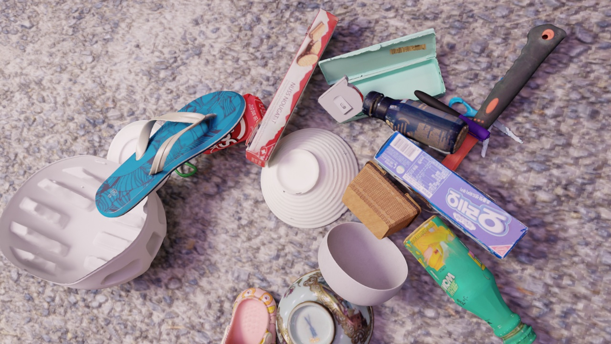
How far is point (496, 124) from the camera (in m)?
0.678
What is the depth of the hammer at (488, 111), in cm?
66.9
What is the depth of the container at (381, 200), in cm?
67.9
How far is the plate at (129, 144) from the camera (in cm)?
86.4
